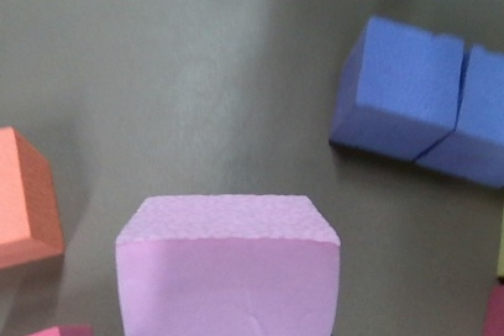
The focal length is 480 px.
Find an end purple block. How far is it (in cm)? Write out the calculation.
Position in the image: (400, 72)
Edges: (385, 155), (415, 29)
Span in pixels = √((415 - 385)² + (155 - 29)²) = 130 px
Actual span ≈ 8.1 cm
Depth = focal length · actual span / span in pixels = 480 · 8.1 / 130 = 29.9 cm
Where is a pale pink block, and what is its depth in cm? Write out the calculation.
Position in the image: (227, 276)
Edges: (125, 328), (333, 323)
Span in pixels = √((333 - 125)² + (328 - 323)²) = 208 px
Actual span ≈ 5.5 cm
Depth = focal length · actual span / span in pixels = 480 · 5.5 / 208 = 12.7 cm
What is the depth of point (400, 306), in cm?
29.9
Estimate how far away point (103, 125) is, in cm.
31.3
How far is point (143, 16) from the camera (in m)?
0.337
